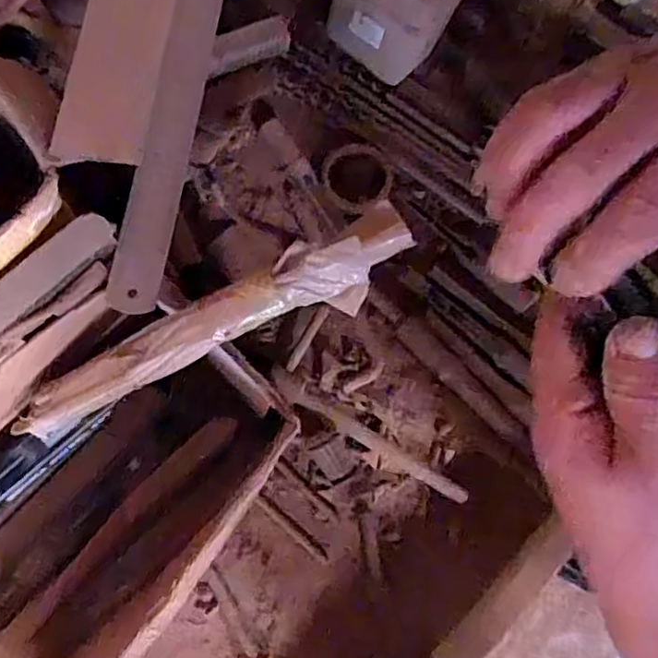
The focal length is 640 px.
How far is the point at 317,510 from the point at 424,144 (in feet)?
0.97

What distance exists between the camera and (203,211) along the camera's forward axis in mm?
485

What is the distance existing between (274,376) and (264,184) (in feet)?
0.50

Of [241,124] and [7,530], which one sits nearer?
[7,530]

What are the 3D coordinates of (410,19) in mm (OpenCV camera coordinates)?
(53, -220, 470)

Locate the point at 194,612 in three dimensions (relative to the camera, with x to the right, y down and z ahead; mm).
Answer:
(-96, 196, 437)

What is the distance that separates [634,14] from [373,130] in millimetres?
242

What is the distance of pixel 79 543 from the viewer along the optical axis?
1.354 feet

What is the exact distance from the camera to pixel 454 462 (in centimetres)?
48.2

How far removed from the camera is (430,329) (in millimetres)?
494

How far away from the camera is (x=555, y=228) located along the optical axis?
0.851 ft

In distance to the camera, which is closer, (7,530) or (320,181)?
(7,530)

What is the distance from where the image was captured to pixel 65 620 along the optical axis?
1.300 ft

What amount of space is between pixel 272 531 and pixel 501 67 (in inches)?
16.07

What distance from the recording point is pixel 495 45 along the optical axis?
1.781 ft

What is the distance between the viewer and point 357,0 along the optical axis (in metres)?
0.47

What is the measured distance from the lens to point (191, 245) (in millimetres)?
471

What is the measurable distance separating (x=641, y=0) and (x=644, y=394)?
449 millimetres

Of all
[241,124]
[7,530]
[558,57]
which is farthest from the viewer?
[558,57]

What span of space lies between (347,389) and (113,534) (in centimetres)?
19.4

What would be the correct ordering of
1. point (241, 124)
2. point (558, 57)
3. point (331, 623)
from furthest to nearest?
point (558, 57) → point (241, 124) → point (331, 623)

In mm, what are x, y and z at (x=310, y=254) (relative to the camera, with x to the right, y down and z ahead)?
(-12, -39, 339)

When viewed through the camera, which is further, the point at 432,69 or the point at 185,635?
the point at 432,69
